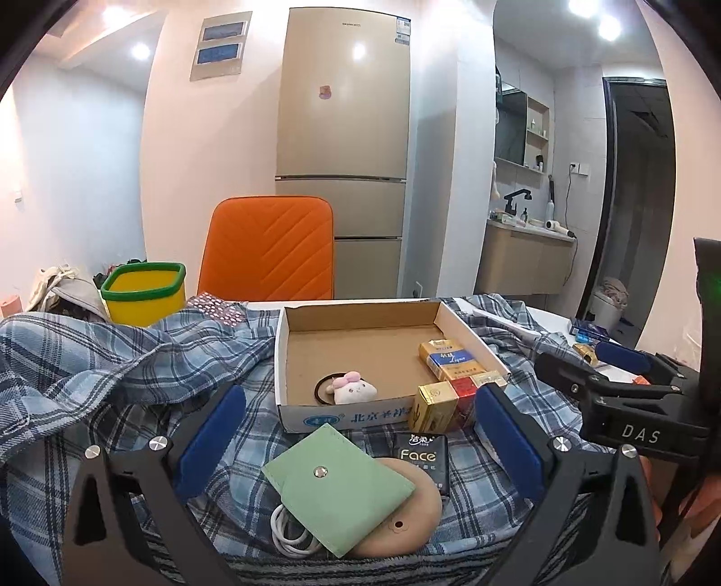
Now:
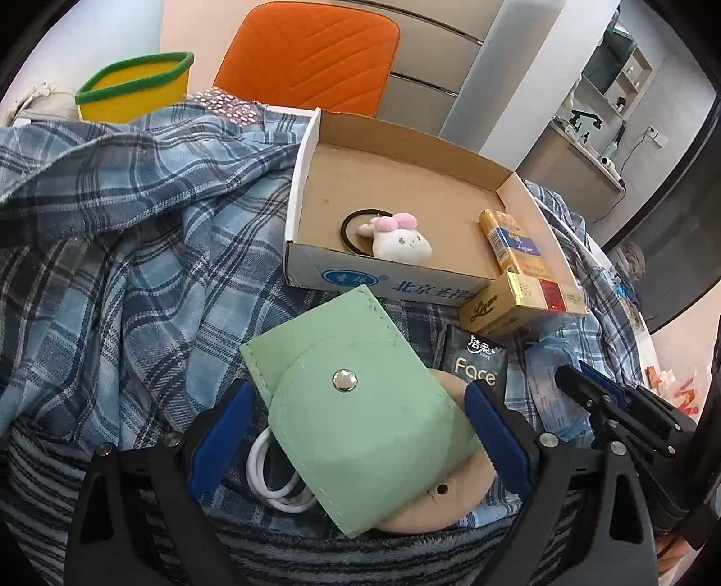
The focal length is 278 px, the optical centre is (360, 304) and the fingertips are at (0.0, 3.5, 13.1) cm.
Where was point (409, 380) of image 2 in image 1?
[359, 465]
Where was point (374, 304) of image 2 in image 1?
[333, 431]
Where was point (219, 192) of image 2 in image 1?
[230, 380]
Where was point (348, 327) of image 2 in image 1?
[321, 445]
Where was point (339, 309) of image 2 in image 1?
[314, 438]
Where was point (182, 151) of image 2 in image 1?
[199, 352]
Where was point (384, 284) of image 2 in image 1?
[344, 419]
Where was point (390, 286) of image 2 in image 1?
[348, 420]
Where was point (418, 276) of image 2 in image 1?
[363, 408]
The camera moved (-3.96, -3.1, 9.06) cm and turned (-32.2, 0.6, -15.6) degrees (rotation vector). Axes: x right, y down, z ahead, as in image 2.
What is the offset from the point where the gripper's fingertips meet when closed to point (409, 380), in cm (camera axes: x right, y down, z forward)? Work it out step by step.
Match in image 1: (359, 465)
Lens distortion: too large to triangulate
Depth by eye ≈ 11.2 cm
Right of the camera ≈ 2.1 cm
Down from the camera ≈ 3.2 cm
From the fingertips = (right, down, depth) - fingertips = (2.1, 3.2, 11.2) - (0.0, 3.5, 13.1) = (2.1, -0.3, -1.9) cm
Between the fingers? maybe
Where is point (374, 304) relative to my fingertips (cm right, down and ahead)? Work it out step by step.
Match in image 1: (333, 431)
Lens distortion: too large to triangulate
Depth by eye ≈ 13.5 cm
Right of the camera = (x - centre x) * depth / focal length = (374 - 360) * 13.5 / 278 = 0.7 cm
Down from the camera = (y - centre y) * depth / focal length = (304 - 304) * 13.5 / 278 = 0.0 cm
From the fingertips = (right, down, depth) - fingertips = (0.7, 0.0, 13.5) - (0.0, 3.5, 13.1) = (0.7, -3.5, 0.4) cm
Between the fingers? no
